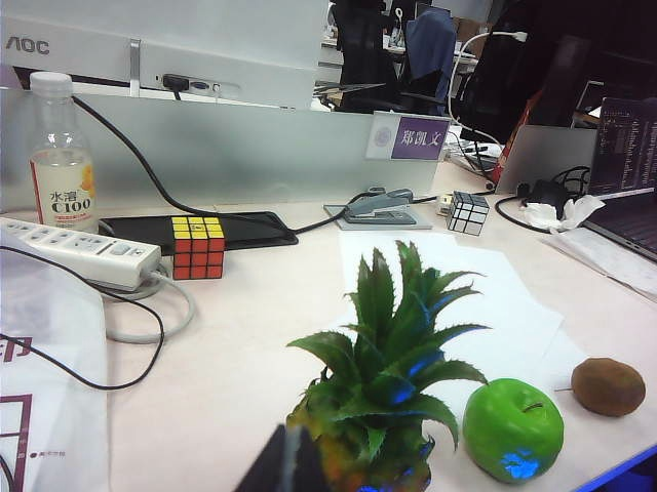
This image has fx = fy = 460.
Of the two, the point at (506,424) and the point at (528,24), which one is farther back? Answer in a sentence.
Ranking the point at (506,424) and the point at (528,24) by depth, the farther comes out as the point at (528,24).
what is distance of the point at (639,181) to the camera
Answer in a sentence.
Relative to the camera, the point at (639,181) sits at a depth of 110.2 cm.
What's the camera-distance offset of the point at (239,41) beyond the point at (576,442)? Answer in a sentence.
From the viewpoint, the point at (239,41) is farther than the point at (576,442) by approximately 35.1 cm.
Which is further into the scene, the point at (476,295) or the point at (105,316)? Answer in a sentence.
As for the point at (476,295) and the point at (105,316), the farther away is the point at (476,295).
